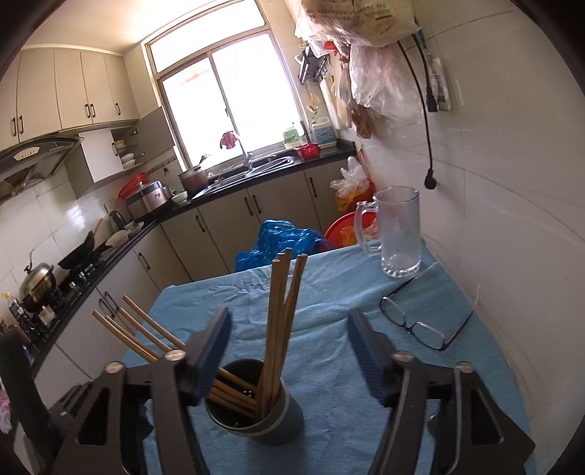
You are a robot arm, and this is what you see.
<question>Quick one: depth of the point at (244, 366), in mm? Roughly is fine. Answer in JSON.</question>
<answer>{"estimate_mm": 211}</answer>
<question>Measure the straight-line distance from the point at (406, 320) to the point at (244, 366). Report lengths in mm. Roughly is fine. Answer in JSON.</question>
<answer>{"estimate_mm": 236}</answer>
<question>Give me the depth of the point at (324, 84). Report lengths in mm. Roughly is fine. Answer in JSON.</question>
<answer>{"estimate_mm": 1158}</answer>
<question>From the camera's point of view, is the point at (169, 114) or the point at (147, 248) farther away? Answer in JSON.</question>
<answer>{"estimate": "point at (169, 114)"}</answer>
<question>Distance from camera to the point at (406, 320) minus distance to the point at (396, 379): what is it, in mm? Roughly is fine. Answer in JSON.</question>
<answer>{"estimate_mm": 222}</answer>
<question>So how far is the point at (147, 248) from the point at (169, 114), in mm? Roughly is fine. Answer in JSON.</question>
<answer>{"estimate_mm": 1286}</answer>
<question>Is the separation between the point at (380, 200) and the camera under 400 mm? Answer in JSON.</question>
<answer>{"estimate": true}</answer>
